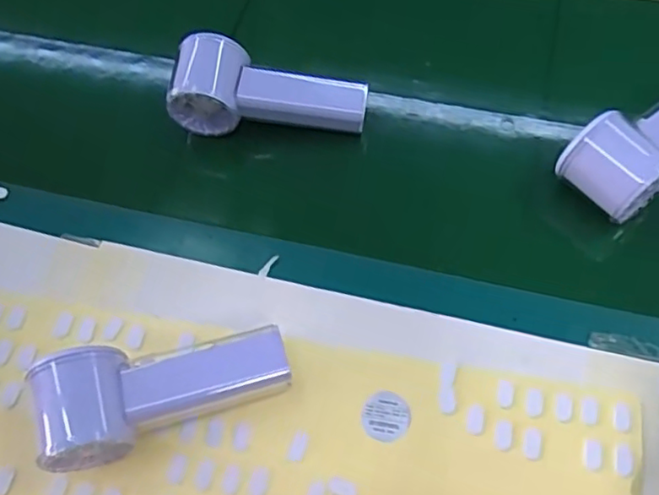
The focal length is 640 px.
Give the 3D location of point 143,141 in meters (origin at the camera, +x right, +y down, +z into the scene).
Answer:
(-0.157, -0.089, 0.538)

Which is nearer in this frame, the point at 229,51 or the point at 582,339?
the point at 582,339

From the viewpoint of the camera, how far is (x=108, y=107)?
55.3cm

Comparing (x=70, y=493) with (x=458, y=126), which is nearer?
(x=70, y=493)

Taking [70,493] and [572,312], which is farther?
[572,312]

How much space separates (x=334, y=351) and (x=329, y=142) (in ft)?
0.604

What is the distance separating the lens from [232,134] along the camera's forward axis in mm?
526

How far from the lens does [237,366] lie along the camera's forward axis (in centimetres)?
38.9

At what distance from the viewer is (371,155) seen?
1.656ft

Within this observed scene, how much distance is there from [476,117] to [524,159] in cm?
5.7

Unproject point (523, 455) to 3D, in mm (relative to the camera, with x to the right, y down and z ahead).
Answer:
(115, 123, 377)

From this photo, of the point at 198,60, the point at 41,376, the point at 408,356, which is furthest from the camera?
the point at 198,60

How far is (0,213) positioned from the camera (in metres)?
0.493

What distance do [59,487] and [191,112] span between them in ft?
0.919

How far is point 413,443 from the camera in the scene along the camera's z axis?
38.7 centimetres

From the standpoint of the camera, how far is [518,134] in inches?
19.50

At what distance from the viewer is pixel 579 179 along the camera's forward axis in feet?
1.439

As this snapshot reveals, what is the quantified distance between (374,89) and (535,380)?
0.268m

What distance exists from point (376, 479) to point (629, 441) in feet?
0.496

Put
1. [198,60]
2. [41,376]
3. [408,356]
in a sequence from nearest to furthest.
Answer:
[41,376] < [408,356] < [198,60]

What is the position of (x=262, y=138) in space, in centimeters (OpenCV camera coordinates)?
(-5.5, -8.9, 52.5)

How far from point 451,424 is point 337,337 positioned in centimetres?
8.8

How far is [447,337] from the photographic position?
416 mm
